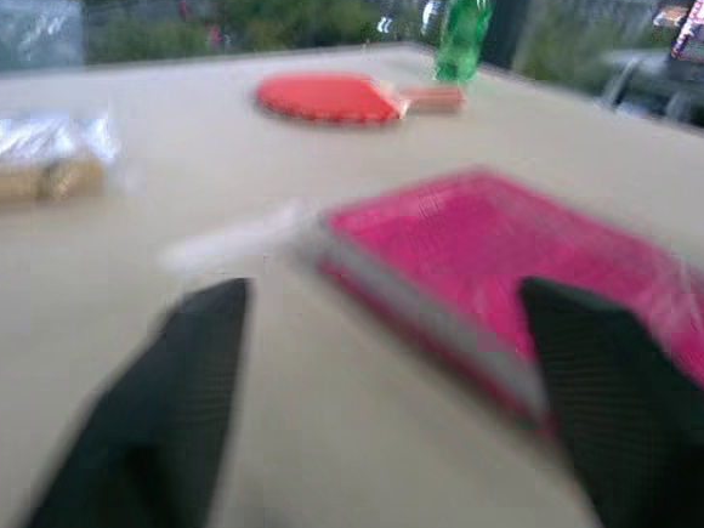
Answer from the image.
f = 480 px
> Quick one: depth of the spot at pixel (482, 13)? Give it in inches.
23.7
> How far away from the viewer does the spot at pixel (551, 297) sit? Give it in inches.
3.6
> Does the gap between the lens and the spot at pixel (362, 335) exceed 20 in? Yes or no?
no
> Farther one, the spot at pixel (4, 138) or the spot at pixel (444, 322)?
spot at pixel (4, 138)
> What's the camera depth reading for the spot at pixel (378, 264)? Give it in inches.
8.8
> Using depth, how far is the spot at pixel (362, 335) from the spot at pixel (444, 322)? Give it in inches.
1.4
